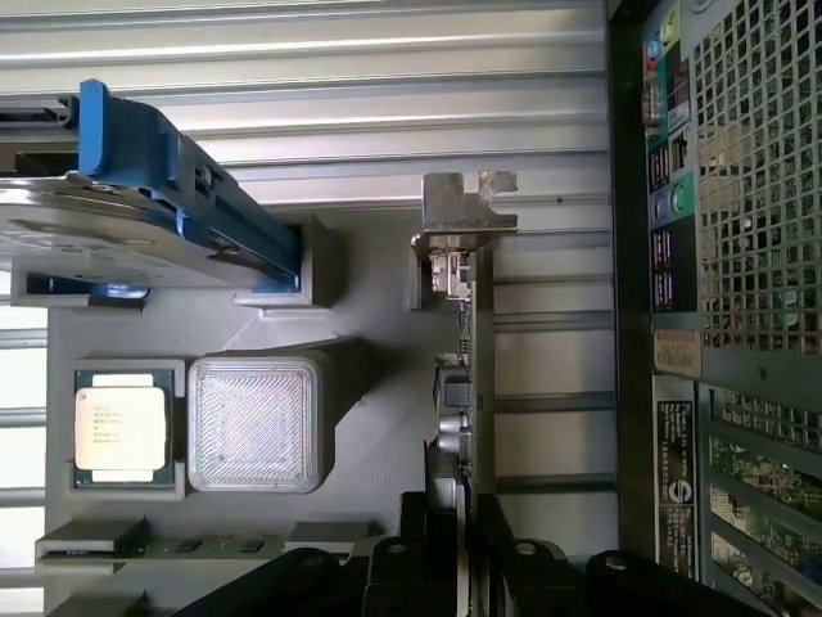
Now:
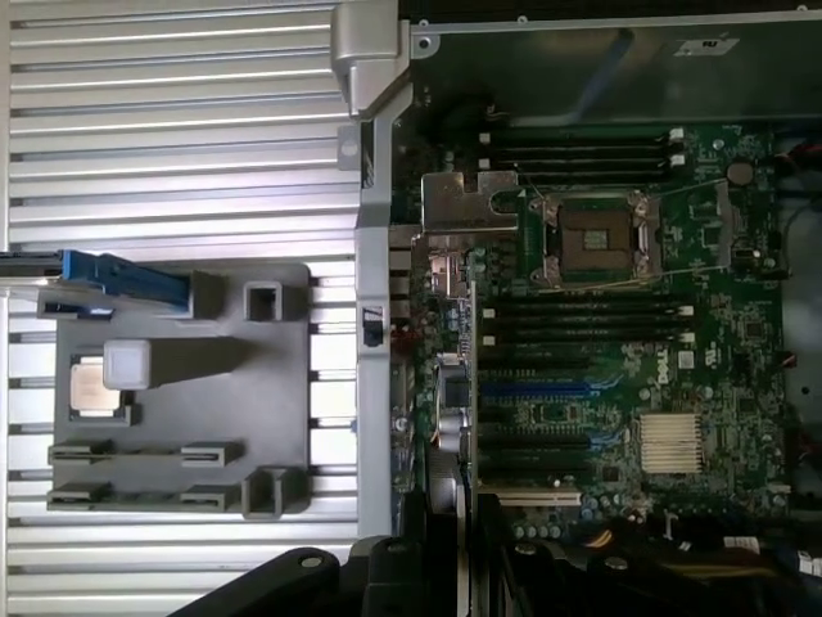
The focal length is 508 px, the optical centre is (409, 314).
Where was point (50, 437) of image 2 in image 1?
[38, 514]
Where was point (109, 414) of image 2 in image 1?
[146, 478]
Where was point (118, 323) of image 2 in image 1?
[156, 314]
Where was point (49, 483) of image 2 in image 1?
[35, 593]
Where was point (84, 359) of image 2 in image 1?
[99, 379]
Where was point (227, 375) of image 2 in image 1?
[355, 406]
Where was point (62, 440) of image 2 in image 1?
[59, 524]
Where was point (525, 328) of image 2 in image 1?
out of view
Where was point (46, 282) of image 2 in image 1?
[26, 193]
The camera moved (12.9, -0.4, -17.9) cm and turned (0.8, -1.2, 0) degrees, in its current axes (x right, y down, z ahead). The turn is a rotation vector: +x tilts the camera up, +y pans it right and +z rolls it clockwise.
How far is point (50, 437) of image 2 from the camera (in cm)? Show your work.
Same point in image 1: (38, 514)
Lens distortion: small
Corrected for the turn = (38, 514) rotated by (-0.8, 1.2, 0) degrees = (52, 519)
Shift in y = 519 - 437 = 82 px
Pixels from centre = 519 - 314 = 205 px
Depth = (focal length * move down - pixels from centre * move ahead) / shift = (508 * (-0.4) - 205 * (-17.9)) / 82 = (-203.2 - (-3669.5)) / 82 = 3466.3 / 82 = 42.3 cm
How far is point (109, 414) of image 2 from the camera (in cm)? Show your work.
Same point in image 1: (146, 478)
Lens distortion: small
Corrected for the turn = (146, 478) rotated by (-0.8, 1.2, 0) degrees = (158, 484)
Shift in y = 484 - 414 = 70 px
Pixels from centre = 484 - 314 = 170 px
Depth = (focal length * move down - pixels from centre * move ahead) / shift = (508 * (-0.4) - 170 * (-17.9)) / 70 = (-203.2 - (-3043)) / 70 = 2839.8 / 70 = 40.6 cm
